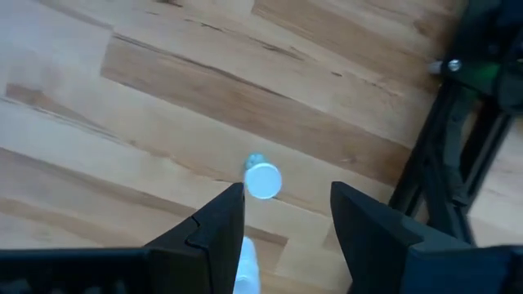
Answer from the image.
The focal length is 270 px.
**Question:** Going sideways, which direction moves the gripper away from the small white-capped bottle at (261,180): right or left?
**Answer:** right

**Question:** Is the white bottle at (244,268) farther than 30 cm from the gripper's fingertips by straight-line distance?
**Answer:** no

